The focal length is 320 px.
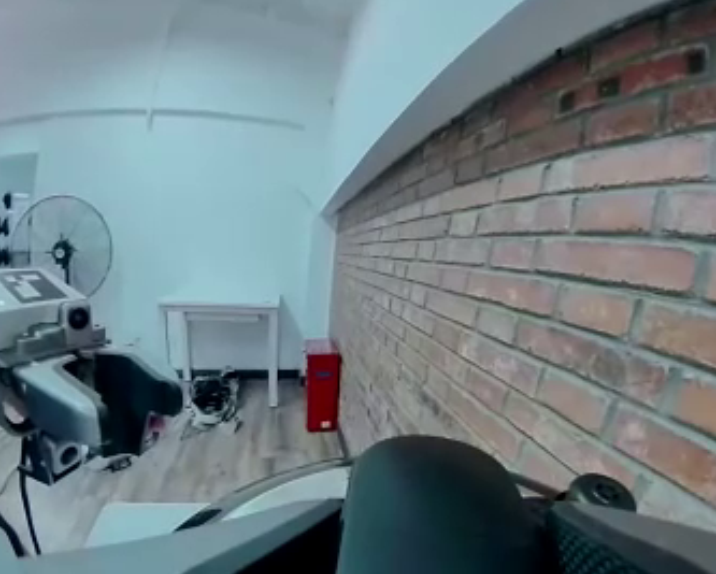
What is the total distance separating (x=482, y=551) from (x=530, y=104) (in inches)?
23.84

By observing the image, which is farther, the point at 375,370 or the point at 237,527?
the point at 375,370

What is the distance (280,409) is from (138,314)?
1.42 metres

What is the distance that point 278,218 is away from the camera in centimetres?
267.9

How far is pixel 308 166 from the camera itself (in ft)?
8.82

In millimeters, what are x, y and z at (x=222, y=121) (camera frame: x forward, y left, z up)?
(2555, 1108, 1327)

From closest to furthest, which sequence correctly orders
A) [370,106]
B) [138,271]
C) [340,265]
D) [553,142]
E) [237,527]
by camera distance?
1. [237,527]
2. [553,142]
3. [370,106]
4. [340,265]
5. [138,271]

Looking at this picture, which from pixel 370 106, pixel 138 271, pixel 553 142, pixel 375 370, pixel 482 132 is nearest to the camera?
pixel 553 142

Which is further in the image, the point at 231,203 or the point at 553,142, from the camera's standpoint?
the point at 231,203

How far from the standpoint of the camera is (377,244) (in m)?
1.35

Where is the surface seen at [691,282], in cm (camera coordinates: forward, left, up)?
(19.9, -29.4, 1.9)

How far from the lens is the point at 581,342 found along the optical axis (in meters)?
0.32

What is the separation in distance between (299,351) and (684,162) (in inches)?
108.01

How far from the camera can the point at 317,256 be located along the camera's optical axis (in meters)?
2.69

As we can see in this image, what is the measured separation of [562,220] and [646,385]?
242 mm

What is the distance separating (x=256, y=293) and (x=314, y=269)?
505 mm

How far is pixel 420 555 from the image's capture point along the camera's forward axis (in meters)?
0.06

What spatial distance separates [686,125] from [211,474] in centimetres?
207.8

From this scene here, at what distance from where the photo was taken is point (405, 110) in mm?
668

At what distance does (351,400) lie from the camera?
63.57 inches

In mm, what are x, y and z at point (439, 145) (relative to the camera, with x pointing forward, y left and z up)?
(817, -198, 376)

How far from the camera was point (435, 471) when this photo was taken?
8.3 centimetres

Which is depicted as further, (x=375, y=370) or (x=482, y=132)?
(x=375, y=370)
